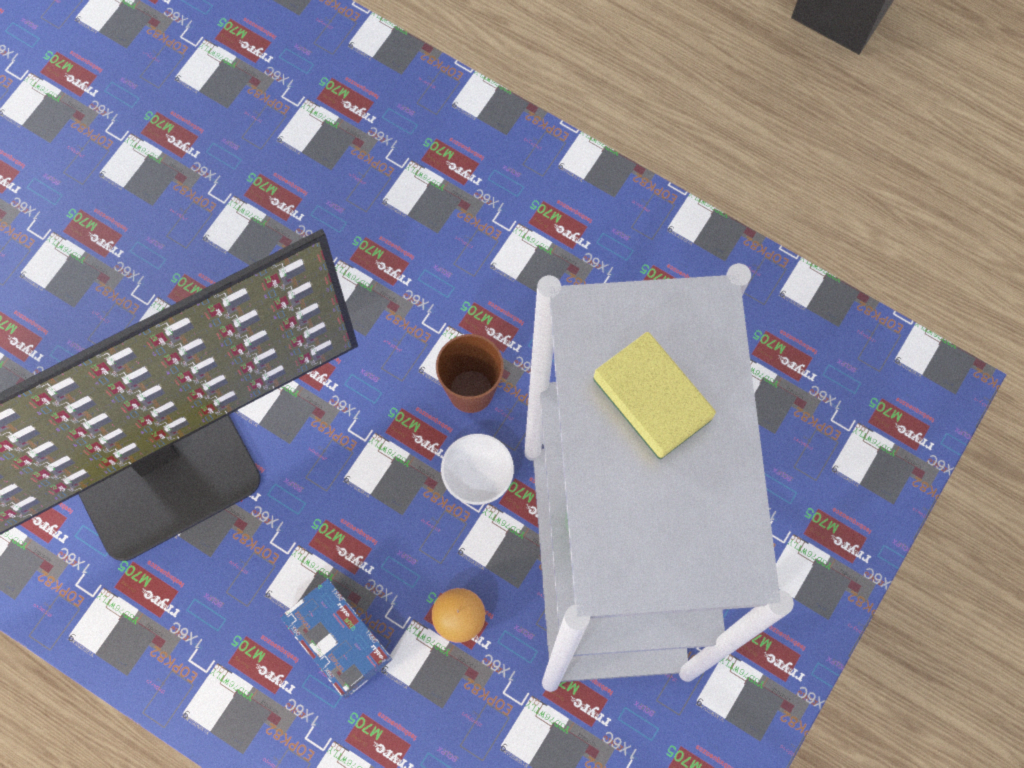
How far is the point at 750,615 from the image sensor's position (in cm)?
130.1

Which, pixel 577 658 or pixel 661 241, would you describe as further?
pixel 661 241

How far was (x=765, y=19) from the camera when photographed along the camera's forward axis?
308.1 cm

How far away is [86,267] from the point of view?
1.96 meters

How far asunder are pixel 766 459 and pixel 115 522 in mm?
861

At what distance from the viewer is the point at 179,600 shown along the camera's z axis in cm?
183.0

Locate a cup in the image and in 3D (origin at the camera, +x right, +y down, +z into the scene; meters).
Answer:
(469, 371), at (-0.058, -0.017, 1.920)

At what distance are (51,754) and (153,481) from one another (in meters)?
1.01

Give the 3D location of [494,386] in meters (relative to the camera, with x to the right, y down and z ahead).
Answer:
(-0.022, 0.003, 1.802)

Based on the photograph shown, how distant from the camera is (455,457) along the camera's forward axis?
1.88 m

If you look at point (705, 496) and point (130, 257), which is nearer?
point (705, 496)

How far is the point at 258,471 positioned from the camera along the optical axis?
1872 millimetres

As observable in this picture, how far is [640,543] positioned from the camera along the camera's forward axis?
1230mm

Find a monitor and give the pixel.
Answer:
(169, 401)

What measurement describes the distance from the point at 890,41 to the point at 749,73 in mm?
320

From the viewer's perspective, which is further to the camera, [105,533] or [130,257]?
[130,257]

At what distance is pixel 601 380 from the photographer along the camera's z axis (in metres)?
1.25

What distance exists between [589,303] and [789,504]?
2.272 ft

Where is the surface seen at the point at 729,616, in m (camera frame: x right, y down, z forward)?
(0.281, 0.300, 1.831)
